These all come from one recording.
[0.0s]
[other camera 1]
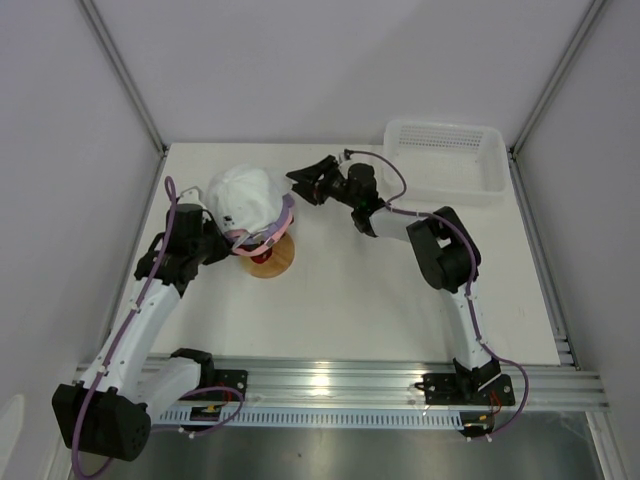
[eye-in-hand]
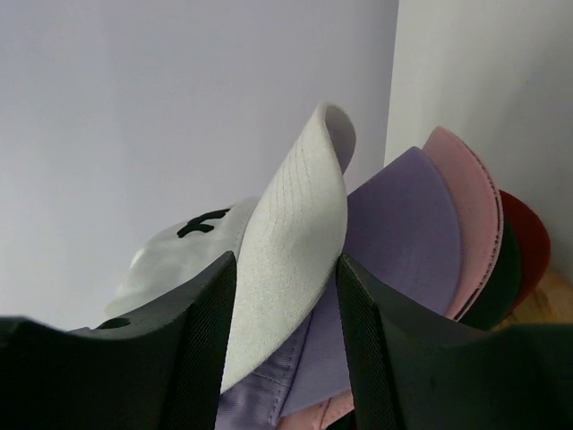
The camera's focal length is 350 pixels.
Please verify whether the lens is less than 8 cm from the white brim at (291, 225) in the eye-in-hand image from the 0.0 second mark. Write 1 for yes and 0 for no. 0
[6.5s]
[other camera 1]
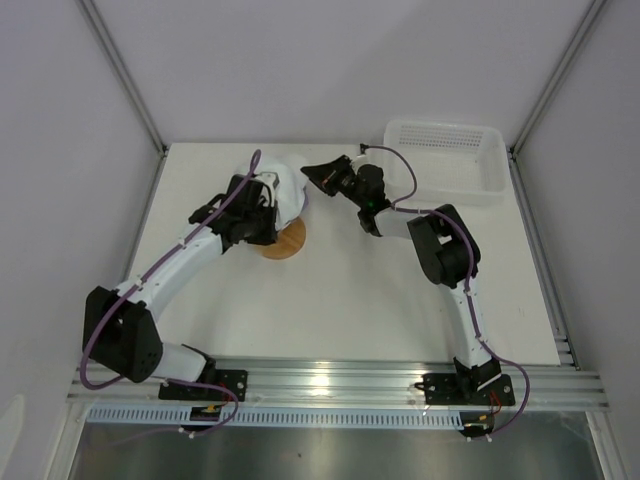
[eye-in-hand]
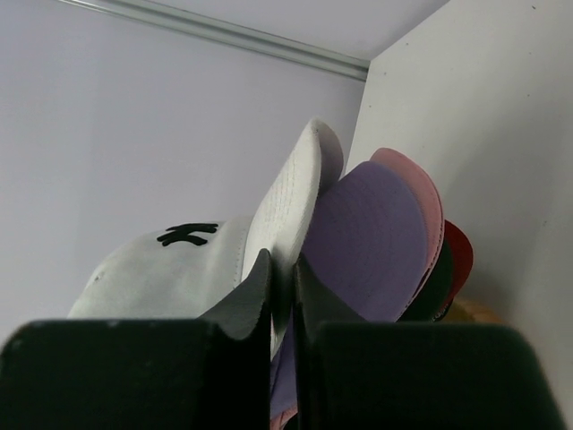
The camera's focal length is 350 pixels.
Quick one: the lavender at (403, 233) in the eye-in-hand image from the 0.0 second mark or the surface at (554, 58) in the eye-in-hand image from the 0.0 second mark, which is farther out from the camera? The surface at (554, 58) in the eye-in-hand image from the 0.0 second mark
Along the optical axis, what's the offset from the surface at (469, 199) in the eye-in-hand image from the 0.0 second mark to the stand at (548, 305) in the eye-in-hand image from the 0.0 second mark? About 4.4 cm
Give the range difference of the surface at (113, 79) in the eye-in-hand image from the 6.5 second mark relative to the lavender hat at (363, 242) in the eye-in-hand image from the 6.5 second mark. About 44.3 cm
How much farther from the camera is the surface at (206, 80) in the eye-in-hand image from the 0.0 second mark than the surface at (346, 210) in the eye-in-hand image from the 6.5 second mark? 41.1 cm
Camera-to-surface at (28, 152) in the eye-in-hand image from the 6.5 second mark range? About 59.6 cm
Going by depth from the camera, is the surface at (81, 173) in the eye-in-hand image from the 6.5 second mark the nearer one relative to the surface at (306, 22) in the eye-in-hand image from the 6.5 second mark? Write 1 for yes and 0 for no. 0
